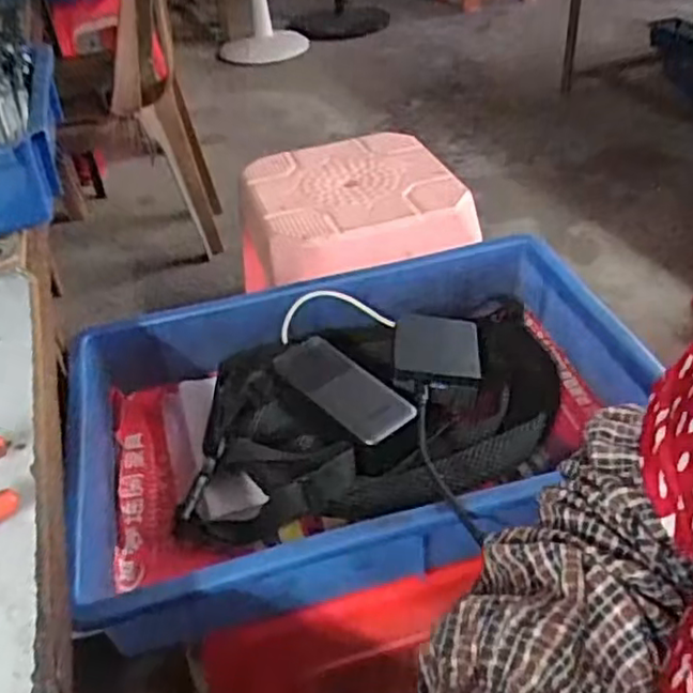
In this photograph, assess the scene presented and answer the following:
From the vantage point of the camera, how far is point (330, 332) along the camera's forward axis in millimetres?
664

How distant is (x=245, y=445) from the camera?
1.854ft

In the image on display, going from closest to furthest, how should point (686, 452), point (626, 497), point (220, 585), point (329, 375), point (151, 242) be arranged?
point (686, 452)
point (626, 497)
point (220, 585)
point (329, 375)
point (151, 242)

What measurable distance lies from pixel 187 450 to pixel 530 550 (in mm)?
355

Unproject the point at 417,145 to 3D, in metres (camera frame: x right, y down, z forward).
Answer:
(0.110, -0.311, 1.114)

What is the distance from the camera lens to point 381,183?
39.52 inches

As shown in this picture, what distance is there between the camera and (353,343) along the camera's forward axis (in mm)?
667

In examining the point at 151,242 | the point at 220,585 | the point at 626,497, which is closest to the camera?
the point at 626,497

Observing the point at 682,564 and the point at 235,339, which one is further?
the point at 235,339

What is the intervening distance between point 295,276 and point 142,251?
3.682ft

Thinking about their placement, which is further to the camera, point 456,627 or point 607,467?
point 607,467

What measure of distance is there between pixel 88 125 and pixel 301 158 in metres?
0.68

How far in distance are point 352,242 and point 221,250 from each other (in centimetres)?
102.9

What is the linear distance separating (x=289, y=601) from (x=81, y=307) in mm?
1360

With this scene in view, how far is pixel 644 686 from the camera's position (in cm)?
28.5

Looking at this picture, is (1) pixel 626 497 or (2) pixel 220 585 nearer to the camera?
(1) pixel 626 497

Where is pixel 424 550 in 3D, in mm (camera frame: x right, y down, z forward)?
(51, 133, 468)

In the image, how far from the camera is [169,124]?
5.343 ft

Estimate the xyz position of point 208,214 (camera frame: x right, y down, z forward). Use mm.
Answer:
(-357, -340, 1849)

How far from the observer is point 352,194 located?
0.99 meters

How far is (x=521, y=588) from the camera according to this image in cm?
32.1

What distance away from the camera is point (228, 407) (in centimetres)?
62.4

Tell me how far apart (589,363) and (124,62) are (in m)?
1.21
